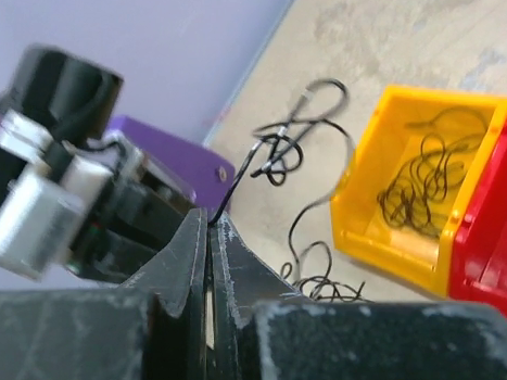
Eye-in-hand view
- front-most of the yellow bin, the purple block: the yellow bin
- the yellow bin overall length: 18 cm
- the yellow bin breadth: 11 cm
